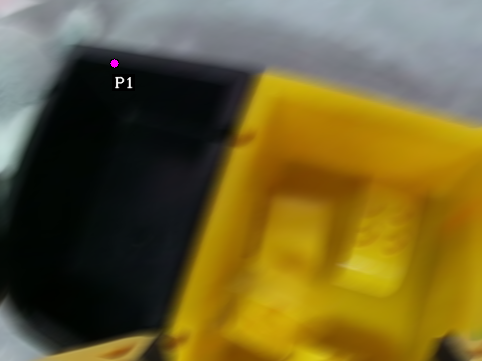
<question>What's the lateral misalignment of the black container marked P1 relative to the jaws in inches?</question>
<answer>left 3.9 in</answer>
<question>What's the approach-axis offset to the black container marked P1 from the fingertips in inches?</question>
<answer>about 5.3 in</answer>
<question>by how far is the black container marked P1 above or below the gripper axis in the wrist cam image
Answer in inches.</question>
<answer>up 1.8 in</answer>
